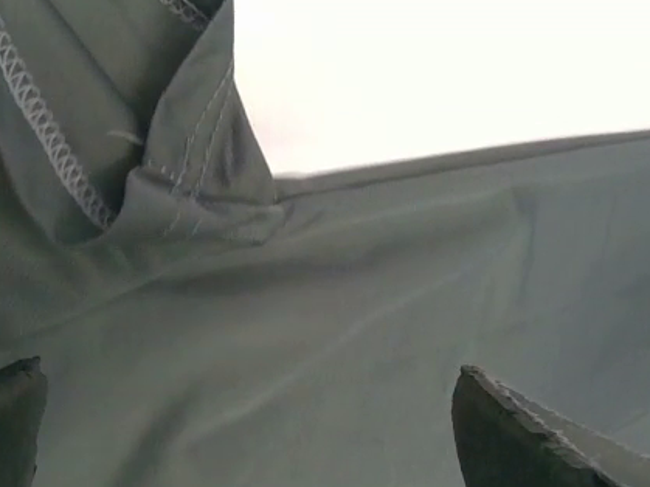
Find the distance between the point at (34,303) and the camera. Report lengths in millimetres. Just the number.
164

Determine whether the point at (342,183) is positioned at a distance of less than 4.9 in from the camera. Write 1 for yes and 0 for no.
0

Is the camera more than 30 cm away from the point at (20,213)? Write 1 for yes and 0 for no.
0

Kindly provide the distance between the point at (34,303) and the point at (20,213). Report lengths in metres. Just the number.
0.024

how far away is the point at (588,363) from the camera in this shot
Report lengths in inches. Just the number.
14.6

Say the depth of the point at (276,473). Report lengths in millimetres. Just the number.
241

